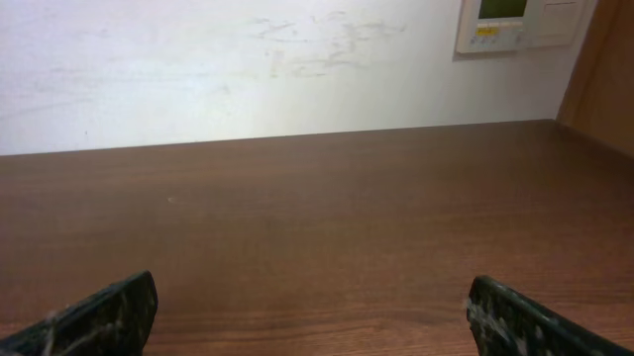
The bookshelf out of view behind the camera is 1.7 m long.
The wall panel at pixel column 500, row 25 farther than point column 158, row 286 by? Answer in centimeters. Use a full sentence.
The depth of the wall panel at pixel column 500, row 25 minus the depth of point column 158, row 286 comes out to 23.8 centimeters.
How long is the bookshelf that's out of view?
1.7 m long
distance the pale wall at pixel column 249, row 69 and the wall panel at pixel column 500, row 25
Answer in centimeters. Reply in plain English.
Straight-line distance, the pale wall at pixel column 249, row 69 to the wall panel at pixel column 500, row 25: 44.5 centimeters.
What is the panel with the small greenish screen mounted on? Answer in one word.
Wall
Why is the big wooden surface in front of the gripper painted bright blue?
It isn't blue; the wooden surface is dark brown.
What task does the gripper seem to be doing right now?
No clear task is visible, as the gripper is just open over a bare wooden surface and holding nothing.
Could you estimate how far the pale wall at pixel column 249, row 69 is from the camera? Answer in centimeters. Use a full sentence.
The pale wall at pixel column 249, row 69 is at a depth of 56.2 centimeters.
